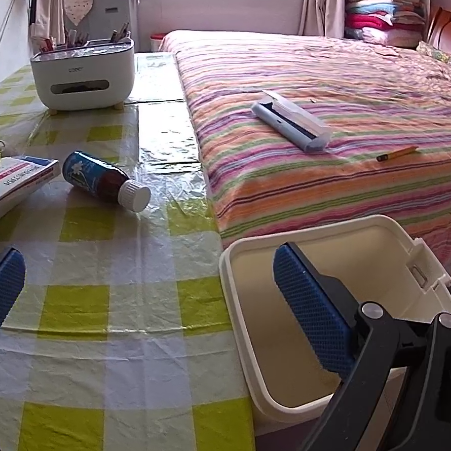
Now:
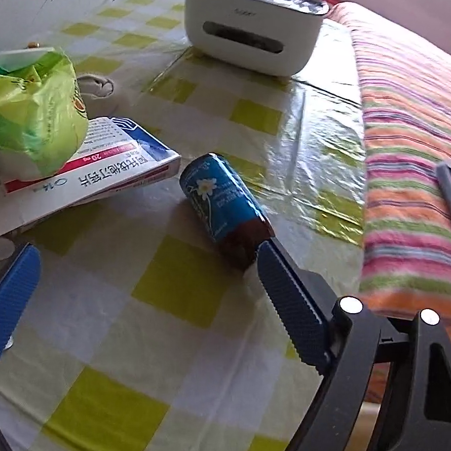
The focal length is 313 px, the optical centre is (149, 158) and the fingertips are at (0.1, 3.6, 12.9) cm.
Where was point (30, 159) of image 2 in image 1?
out of view
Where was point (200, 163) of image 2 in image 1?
[70, 158]
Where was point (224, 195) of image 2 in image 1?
[89, 165]
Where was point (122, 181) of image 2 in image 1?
[29, 178]
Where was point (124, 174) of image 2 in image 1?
[28, 175]
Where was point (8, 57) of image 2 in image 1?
out of view
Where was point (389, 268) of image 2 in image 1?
[232, 175]
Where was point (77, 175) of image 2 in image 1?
[2, 182]
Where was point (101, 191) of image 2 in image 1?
[19, 186]
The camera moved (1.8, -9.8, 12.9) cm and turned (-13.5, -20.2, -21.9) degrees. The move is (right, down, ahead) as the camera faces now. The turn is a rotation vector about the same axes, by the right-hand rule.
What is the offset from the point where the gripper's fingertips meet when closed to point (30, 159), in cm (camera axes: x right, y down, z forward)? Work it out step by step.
In image 1: out of view, so can't triangulate
Depth by eye ≈ 15.3 cm
Right of the camera ≈ -6.1 cm
Down from the camera ≈ 0.0 cm
Offset = (right, down, depth) - fingertips = (-6.1, 0.0, 15.3) - (0.1, 3.6, 12.9) = (-6.2, -3.6, 2.4) cm
If I closed now, would that point be between the fingertips? no
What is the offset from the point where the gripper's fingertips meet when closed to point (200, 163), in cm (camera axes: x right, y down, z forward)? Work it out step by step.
In image 1: (70, 158)
Lens distortion: small
Without the rotation = (70, 158) rotated by (13.5, 20.2, 21.9) degrees = (199, 76)
Parallax in y = 76 - 163 = -87 px
Pixels from centre = 76 - 158 = -82 px
Depth = (focal length × move down - pixels from centre × move ahead) / parallax = (313 × (-9.8) - (-82) × 12.9) / (-87) = (-3067.4 - (-1057.8)) / (-87) = -2009.6 / (-87) = 23.1 cm
Right of the camera = (x - centre x) × depth / focal length = (200 - 149) × 23.1 / 313 = 3.8 cm
Down from the camera = (y - centre y) × depth / focal length = (163 - 158) × 23.1 / 313 = 0.4 cm
Offset = (right, down, depth) - fingertips = (3.8, 0.4, 23.1) - (0.1, 3.6, 12.9) = (3.7, -3.2, 10.2) cm
If I closed now, would that point be between the fingertips? no
